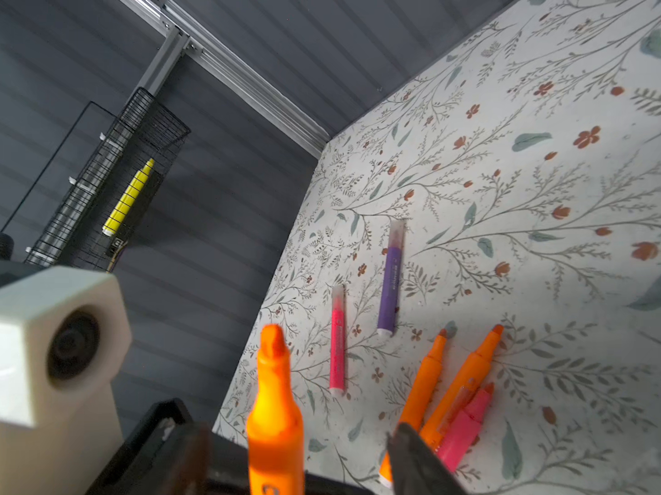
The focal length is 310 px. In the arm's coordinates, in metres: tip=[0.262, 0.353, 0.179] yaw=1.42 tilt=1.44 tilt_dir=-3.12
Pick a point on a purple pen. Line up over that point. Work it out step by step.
Purple pen: at (396, 227)
Spot straight below the gripper: (304, 441)
Error right in the picture ≈ -0.007 m (measured in the arm's xy plane; from this camera angle, the point appears right of the landing spot)
Error up in the picture ≈ 0.267 m
Picture right, in the arm's axes = (cos(yaw), sin(yaw)) = (cos(1.42), sin(1.42)) = (0.150, 0.989)
Picture up, in the arm's axes = (-sin(yaw), cos(yaw)) = (-0.989, 0.150)
Move = error right · picture right + error up · picture up = -0.007 · (0.150, 0.989) + 0.267 · (-0.989, 0.150) = (-0.265, 0.033) m
Goal = tip + move = (0.262, 0.353) + (-0.265, 0.033) = (-0.003, 0.386) m
Distance to move = √((-0.265)² + 0.033²) = 0.267 m
Lined up before the move (within 0.02 m)? 0.267 ≥ 0.02, so no
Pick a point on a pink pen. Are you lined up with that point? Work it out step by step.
Pink pen: at (338, 327)
Spot straight below the gripper: (304, 441)
Error right in the picture ≈ -0.121 m (measured in the arm's xy plane; from this camera angle, the point appears right of the landing spot)
Error up in the picture ≈ 0.202 m
Picture right, in the arm's axes = (cos(yaw), sin(yaw)) = (cos(1.42), sin(1.42)) = (0.150, 0.989)
Picture up, in the arm's axes = (-sin(yaw), cos(yaw)) = (-0.989, 0.150)
Move = error right · picture right + error up · picture up = -0.121 · (0.150, 0.989) + 0.202 · (-0.989, 0.150) = (-0.218, -0.089) m
Goal = tip + move = (0.262, 0.353) + (-0.218, -0.089) = (0.044, 0.264) m
Distance to move = √((-0.218)² + (-0.089)²) = 0.235 m
Lined up (within 0.02 m)? 0.235 ≥ 0.02, so no
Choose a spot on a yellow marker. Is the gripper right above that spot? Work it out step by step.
Yellow marker: at (111, 225)
Spot straight below the gripper: (304, 441)
Error right in the picture ≈ -0.265 m
Error up in the picture ≈ 0.325 m
Picture right, in the arm's axes = (cos(yaw), sin(yaw)) = (cos(1.42), sin(1.42)) = (0.150, 0.989)
Picture up, in the arm's axes = (-sin(yaw), cos(yaw)) = (-0.989, 0.150)
Move = error right · picture right + error up · picture up = -0.265 · (0.150, 0.989) + 0.325 · (-0.989, 0.150) = (-0.361, -0.213) m
Goal = tip + move = (0.262, 0.353) + (-0.361, -0.213) = (-0.099, 0.140) m
Distance to move = √((-0.361)² + (-0.213)²) = 0.419 m
Lined up (within 0.02 m)? 0.419 ≥ 0.02, so no
